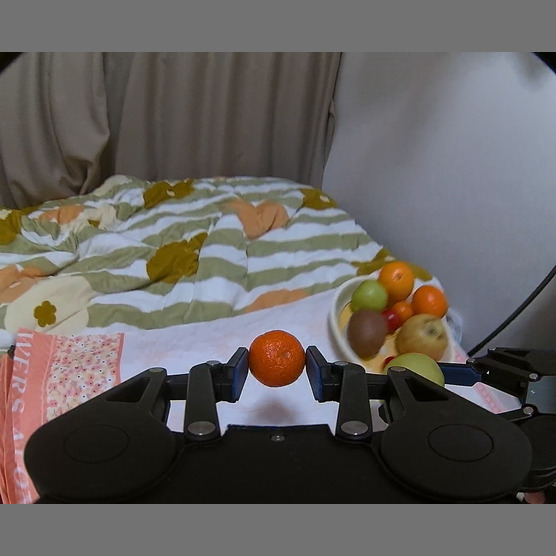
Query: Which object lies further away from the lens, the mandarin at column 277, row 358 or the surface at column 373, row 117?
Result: the surface at column 373, row 117
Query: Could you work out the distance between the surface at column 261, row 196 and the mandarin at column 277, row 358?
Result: 0.975 m
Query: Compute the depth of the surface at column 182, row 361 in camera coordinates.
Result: 0.279 m
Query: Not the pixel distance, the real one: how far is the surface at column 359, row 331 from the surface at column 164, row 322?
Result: 0.394 m
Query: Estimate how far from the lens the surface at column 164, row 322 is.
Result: 0.507 m
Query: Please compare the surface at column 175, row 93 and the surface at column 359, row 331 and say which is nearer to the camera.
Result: the surface at column 359, row 331
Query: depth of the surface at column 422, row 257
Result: 0.893 m
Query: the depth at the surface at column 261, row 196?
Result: 1.013 m
